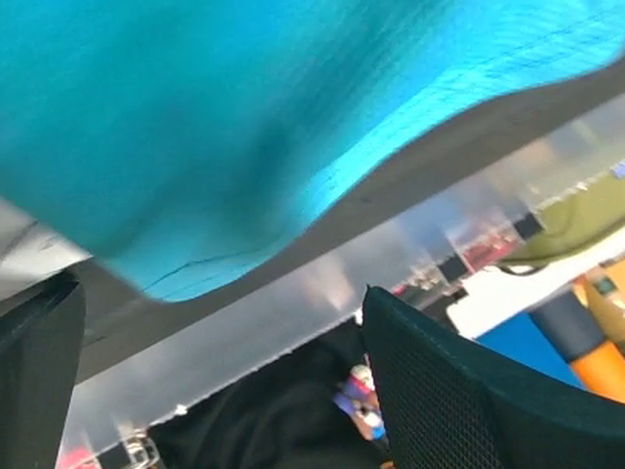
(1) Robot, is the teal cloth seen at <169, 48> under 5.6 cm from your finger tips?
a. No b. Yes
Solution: a
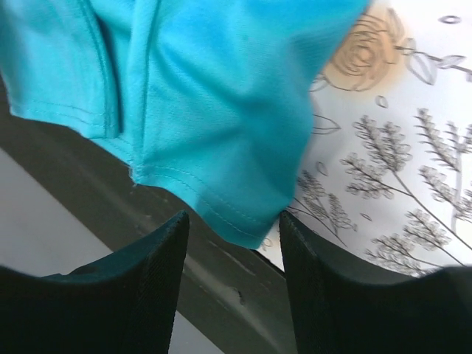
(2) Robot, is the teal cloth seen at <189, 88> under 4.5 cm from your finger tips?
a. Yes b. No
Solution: b
